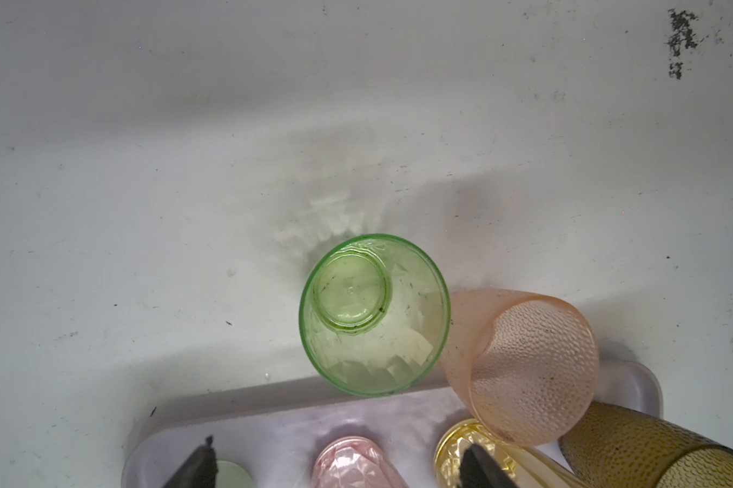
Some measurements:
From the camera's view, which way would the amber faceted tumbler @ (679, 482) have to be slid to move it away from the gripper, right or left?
Right.
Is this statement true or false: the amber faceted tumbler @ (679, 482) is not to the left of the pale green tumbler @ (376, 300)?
True.
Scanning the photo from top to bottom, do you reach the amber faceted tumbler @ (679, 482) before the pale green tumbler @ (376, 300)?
No.
